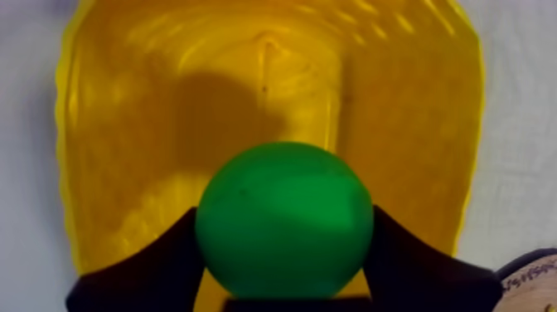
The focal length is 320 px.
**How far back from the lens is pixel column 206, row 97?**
About 8.2 inches.

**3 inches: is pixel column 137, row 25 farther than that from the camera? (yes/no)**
Yes.

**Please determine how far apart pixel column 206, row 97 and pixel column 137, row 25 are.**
About 3.2 inches.

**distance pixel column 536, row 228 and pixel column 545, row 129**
About 4.6 inches.

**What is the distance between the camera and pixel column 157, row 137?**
About 7.5 inches.

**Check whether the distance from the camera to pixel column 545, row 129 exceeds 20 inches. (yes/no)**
No.

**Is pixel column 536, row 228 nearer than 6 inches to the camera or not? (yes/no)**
No.

